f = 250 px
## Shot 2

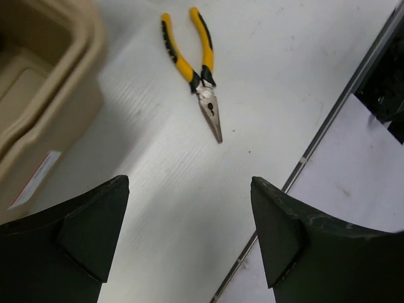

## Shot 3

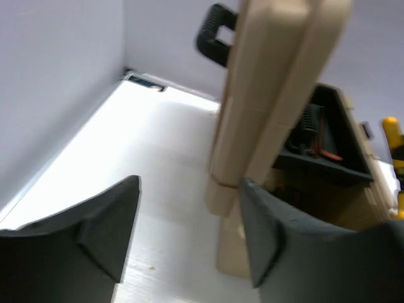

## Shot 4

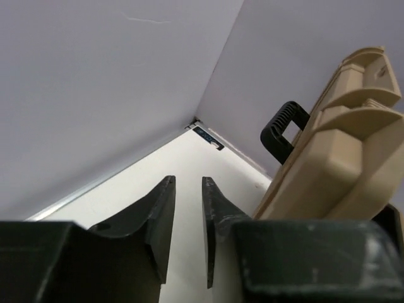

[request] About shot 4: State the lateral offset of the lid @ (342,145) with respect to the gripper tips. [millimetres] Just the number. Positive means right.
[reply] 93
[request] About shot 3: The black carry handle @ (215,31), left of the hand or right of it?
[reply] right
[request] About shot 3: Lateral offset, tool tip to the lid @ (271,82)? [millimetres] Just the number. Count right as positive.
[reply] 48
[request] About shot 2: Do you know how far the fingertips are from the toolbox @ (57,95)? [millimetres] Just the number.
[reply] 83
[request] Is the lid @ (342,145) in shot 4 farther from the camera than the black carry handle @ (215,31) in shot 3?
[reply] no
